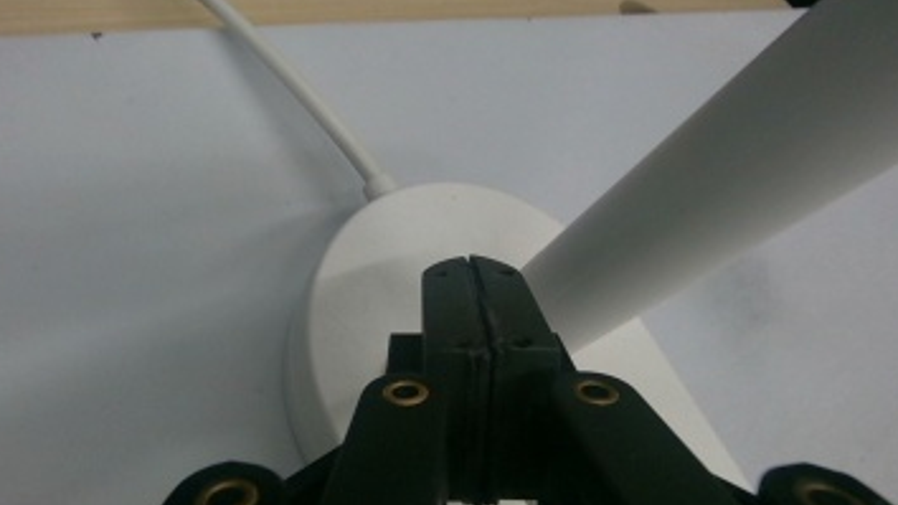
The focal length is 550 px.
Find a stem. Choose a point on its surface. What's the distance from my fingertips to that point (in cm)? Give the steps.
Where the fingertips would meet: pixel (463, 305), depth: about 11.4 cm
Stem: pixel (754, 156), depth: about 7.2 cm
Forward = object depth - fingertip depth = 7.2 - 11.4 = -4.2 cm
Right of the fingertips: about 3.5 cm
Down from the fingertips: about -2.2 cm
Straight-line distance = sqrt(forward^2 + right^2 + down^2) = sqrt((-4.2)^2 + 3.5^2 + (-2.2)^2) = 5.9 cm
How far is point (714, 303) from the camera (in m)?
0.23
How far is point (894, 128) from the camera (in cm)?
6.3
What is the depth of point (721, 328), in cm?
22.2
